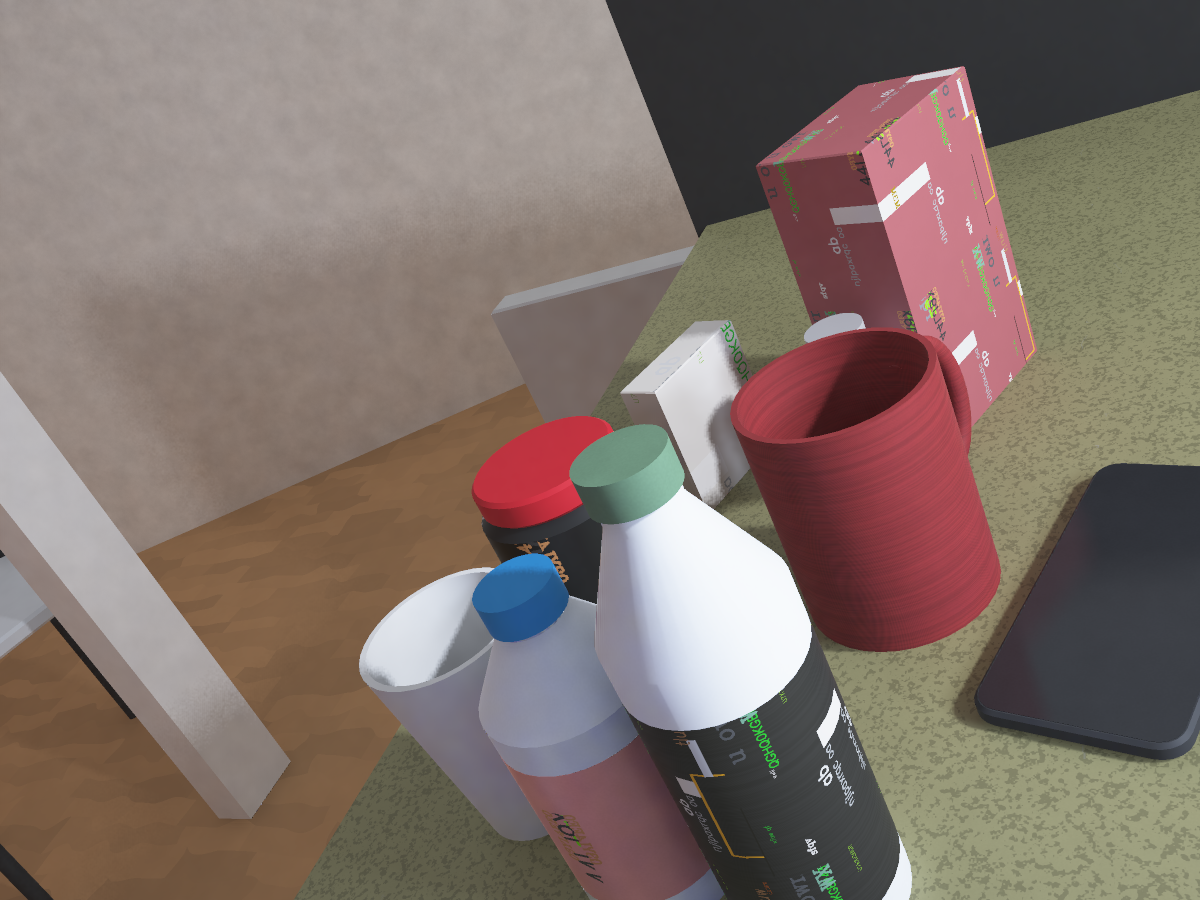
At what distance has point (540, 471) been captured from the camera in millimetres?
521

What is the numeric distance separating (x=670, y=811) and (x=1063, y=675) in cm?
15.9

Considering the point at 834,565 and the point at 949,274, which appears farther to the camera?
the point at 949,274

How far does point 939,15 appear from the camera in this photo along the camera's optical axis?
2.894 feet

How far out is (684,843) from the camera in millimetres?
392

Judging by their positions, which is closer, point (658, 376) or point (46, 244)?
point (658, 376)

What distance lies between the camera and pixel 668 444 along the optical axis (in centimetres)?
30.7

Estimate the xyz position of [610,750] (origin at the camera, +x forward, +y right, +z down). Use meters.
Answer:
(0.367, 0.003, 0.099)

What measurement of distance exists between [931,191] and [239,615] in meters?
2.39

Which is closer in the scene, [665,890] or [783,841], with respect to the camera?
[783,841]

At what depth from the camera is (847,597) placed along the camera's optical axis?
1.545 feet

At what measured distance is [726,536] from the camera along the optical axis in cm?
31.9

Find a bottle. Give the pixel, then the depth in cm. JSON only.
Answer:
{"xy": [731, 687], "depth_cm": 31.2}

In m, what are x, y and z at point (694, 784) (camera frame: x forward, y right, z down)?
(0.335, 0.029, 0.101)

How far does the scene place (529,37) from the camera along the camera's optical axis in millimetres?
2747

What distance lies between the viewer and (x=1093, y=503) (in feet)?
1.62

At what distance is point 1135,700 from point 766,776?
158 mm

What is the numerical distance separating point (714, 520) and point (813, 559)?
162 mm
